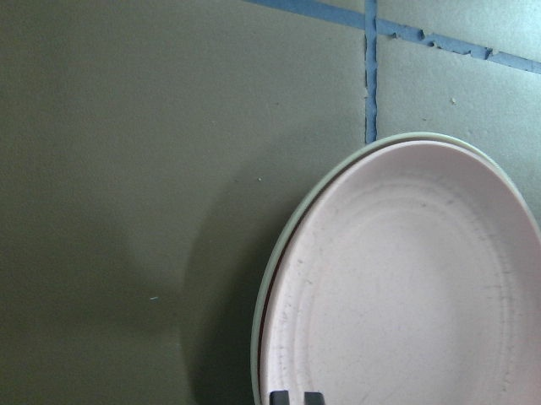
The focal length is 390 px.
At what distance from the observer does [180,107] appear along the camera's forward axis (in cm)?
19.4

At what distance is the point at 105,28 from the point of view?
0.177 metres

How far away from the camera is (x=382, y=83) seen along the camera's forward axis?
0.832ft

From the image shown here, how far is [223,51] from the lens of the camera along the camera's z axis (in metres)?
0.203

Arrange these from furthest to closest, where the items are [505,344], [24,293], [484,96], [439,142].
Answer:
[484,96] > [505,344] > [439,142] > [24,293]

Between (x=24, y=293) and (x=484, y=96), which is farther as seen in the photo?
(x=484, y=96)

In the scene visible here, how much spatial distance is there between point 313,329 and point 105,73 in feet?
0.546

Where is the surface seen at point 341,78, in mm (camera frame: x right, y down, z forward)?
(43, -77, 239)

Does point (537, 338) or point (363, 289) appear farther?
point (537, 338)

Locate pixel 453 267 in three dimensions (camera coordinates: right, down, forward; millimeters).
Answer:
(124, 43, 268)

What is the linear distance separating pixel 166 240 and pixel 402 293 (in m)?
0.151

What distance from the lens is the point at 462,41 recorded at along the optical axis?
0.289 meters

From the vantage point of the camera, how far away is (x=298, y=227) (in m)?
0.210

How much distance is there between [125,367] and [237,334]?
5.7 cm

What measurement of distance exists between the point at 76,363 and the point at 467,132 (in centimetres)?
29.1

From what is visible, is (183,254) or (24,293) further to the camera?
(183,254)

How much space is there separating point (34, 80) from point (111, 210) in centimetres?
6.3

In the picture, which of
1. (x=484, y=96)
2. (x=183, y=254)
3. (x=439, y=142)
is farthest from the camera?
(x=484, y=96)

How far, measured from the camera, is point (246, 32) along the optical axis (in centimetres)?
20.9

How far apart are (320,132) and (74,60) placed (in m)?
0.132

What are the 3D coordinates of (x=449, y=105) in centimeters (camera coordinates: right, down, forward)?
(12.9, -7.2, 28.3)

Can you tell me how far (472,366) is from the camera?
274 mm

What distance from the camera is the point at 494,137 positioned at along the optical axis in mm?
310
